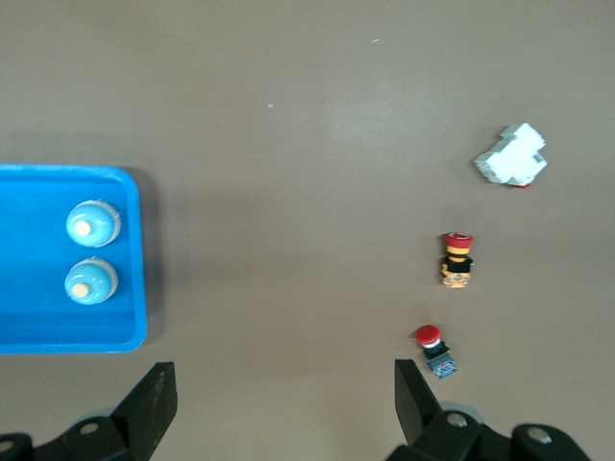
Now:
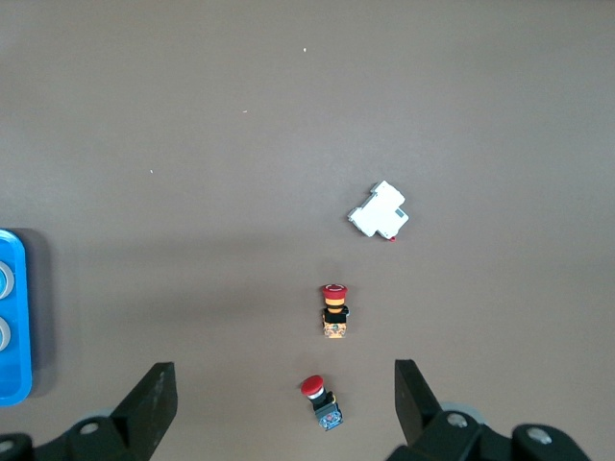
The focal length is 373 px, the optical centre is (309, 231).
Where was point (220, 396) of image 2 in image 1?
[331, 345]
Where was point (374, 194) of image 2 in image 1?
[510, 138]
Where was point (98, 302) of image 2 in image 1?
[209, 248]
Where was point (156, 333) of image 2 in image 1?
[269, 282]
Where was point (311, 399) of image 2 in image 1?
[426, 348]
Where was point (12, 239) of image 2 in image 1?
[126, 180]
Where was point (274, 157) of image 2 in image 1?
[403, 93]
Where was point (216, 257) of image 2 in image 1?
[336, 202]
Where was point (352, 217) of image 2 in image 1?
[485, 162]
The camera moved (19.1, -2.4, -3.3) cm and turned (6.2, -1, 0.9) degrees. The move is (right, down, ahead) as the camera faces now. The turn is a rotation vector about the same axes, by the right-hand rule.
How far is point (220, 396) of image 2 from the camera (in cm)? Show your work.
Match in image 1: (331, 345)
Lens distortion: small
With the camera's turn undone = (331, 345) rotated by (-6.2, 1, -0.9) degrees = (341, 391)
Parallax in x = 341 - 220 = 121 px
Pixels from centre = 341 - 309 = 32 px
Depth = (focal length * move right - pixels from centre * move ahead) / parallax = (373 * 19.1 - 32 * (-3.3)) / 121 = (7124.3 - (-105.6)) / 121 = 7229.9 / 121 = 59.8 cm
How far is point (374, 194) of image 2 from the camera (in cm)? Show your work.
Match in image 1: (510, 138)
Lens distortion: small
With the camera's turn undone = (510, 138) rotated by (-6.2, 1, -0.9) degrees = (513, 176)
Parallax in x = 513 - 374 = 139 px
Pixels from centre = 513 - 309 = 204 px
Depth = (focal length * move right - pixels from centre * move ahead) / parallax = (373 * 19.1 - 204 * (-3.3)) / 139 = (7124.3 - (-673.2)) / 139 = 7797.5 / 139 = 56.1 cm
